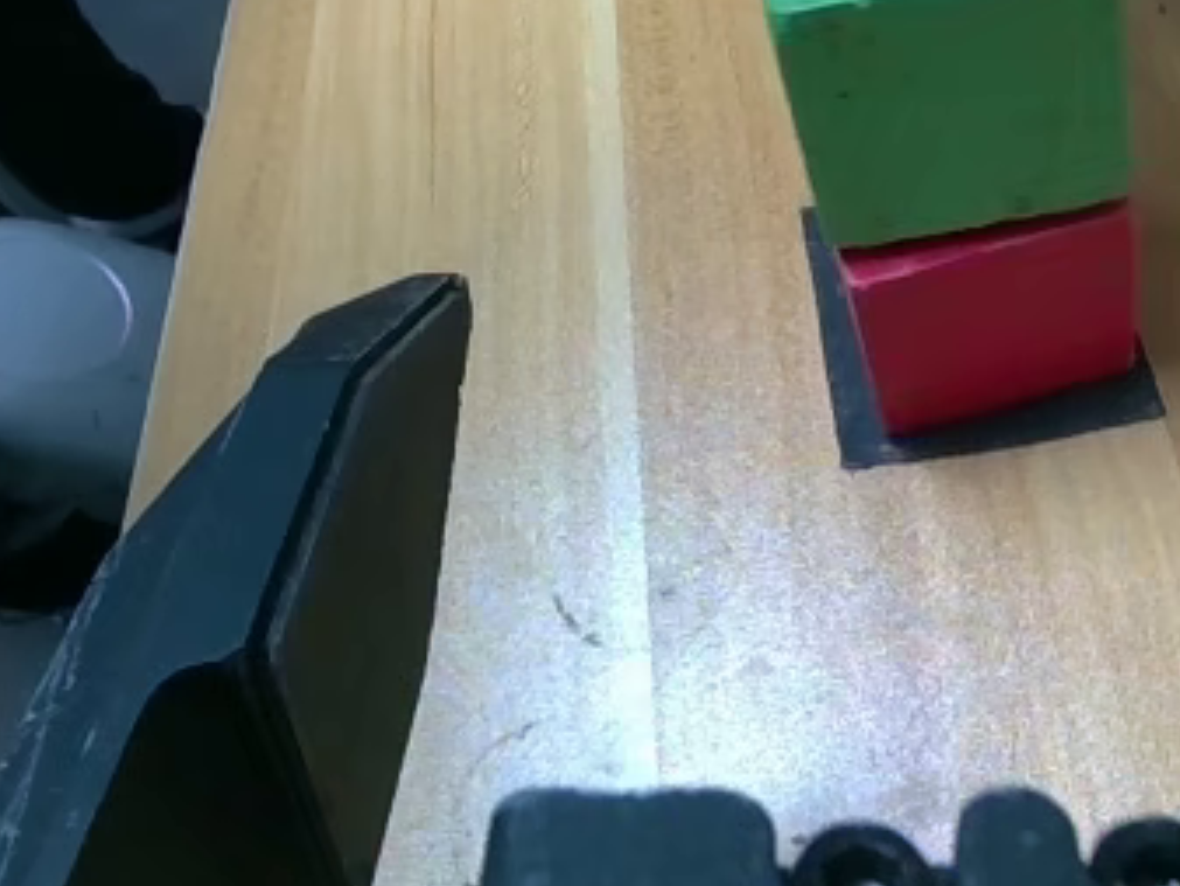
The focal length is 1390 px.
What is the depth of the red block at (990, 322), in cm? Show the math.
Physical span ≈ 4.1 cm
Endpoints: (861, 347), (1140, 295)
Span in the image = √((1140 - 861)² + (347 - 295)²) = 284 px
Depth = focal length · physical span / span in the image = 1390 · 4.1 / 284 = 20.1 cm
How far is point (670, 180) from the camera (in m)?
0.260
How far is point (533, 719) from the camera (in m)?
0.200
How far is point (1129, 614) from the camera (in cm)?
19.2
